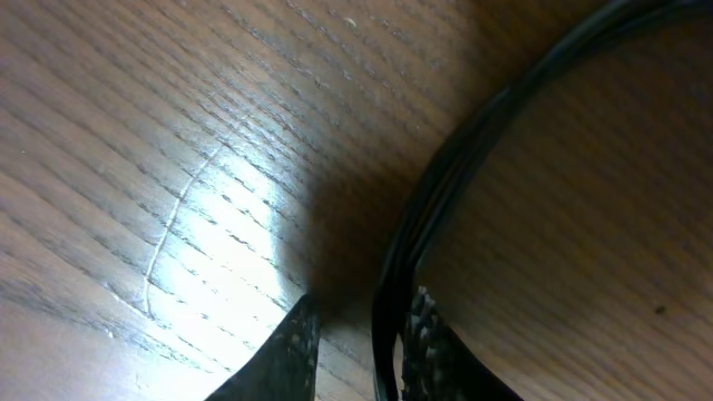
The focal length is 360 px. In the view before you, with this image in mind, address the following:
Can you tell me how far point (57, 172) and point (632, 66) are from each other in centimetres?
13.7

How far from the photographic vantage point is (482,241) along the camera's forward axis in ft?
0.30

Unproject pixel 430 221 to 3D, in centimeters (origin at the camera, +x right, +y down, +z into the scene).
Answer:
(1.9, 0.5, 8.8)

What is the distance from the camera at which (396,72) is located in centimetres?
8.1

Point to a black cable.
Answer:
(446,167)

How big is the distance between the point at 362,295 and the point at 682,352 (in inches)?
3.54

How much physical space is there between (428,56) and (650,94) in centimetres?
5.1

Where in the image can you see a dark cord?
(418, 217)

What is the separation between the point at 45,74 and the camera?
82mm

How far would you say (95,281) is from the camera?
0.10 metres

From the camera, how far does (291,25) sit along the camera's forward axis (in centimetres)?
7.9

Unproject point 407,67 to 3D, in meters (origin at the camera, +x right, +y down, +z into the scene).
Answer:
(0.012, -0.029, 0.081)

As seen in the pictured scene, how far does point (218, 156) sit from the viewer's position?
87 millimetres

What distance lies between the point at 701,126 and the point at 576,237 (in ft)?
0.12

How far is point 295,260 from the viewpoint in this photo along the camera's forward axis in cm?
9.3

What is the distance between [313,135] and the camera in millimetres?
85
